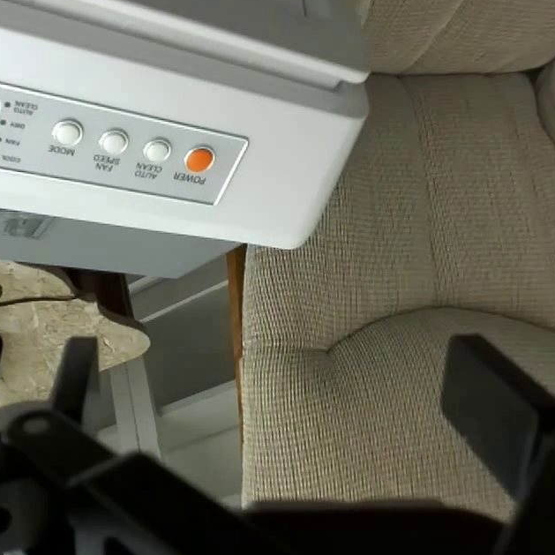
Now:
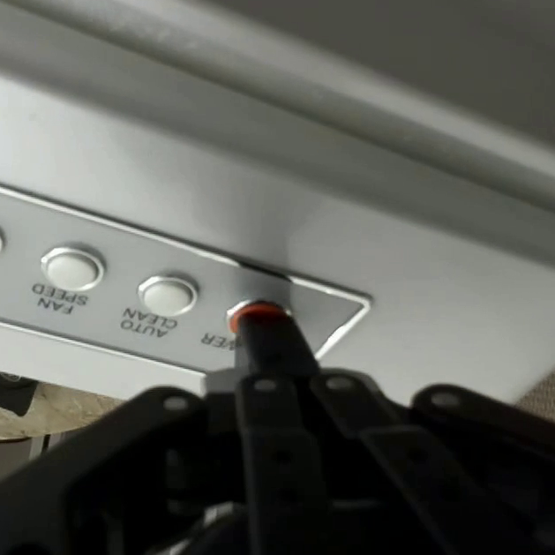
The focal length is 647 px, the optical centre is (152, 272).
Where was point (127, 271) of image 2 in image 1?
[138, 139]
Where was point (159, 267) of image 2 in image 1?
[152, 135]
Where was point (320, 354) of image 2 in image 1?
[229, 176]
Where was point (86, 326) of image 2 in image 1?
[118, 178]
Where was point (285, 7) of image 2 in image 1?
[190, 10]
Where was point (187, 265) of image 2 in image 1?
[165, 132]
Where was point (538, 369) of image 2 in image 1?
[331, 169]
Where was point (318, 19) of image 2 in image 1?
[204, 13]
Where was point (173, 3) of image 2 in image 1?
[149, 13]
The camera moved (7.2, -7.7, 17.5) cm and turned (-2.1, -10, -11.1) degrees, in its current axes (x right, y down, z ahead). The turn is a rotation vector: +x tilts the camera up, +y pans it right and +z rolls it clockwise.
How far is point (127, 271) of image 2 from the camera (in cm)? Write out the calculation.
Match in image 1: (138, 139)
Lens distortion: small
With the camera's turn undone = (138, 139) rotated by (2.1, 10, 11.1) degrees = (280, 123)
Shift in x = 280 - 127 = 153 px
Pixels from centre = 280 - 152 = 128 px
Depth = (focal length · move right - pixels from centre · move ahead) / shift = (647 · 7.2 - 128 · 17.5) / 153 = (4658.4 - 2240) / 153 = 2418.4 / 153 = 15.8 cm
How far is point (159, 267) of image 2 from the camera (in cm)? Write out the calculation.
Match in image 1: (152, 135)
Lens distortion: small
With the camera's turn undone = (152, 135) rotated by (2.1, 10, 11.1) degrees = (296, 121)
Shift in y = 121 - 267 = -146 px
Pixels from centre = 121 - 272 = -151 px
Depth = (focal length · move down - pixels from centre · move ahead) / shift = (647 · (-7.7) - (-151) · 17.5) / (-146) = (-4981.9 - (-2642.5)) / (-146) = -2339.4 / (-146) = 16.0 cm
